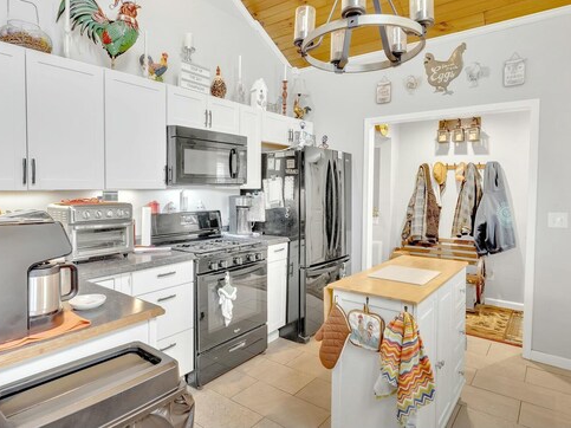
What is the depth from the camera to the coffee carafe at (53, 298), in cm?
106.3
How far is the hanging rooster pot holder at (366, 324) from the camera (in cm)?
171.8
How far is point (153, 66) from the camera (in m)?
2.807
